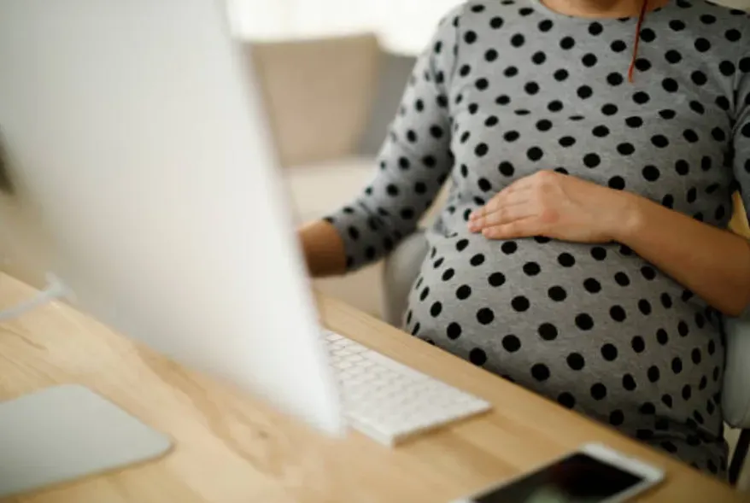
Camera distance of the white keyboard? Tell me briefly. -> The depth of the white keyboard is 114.2 centimeters.
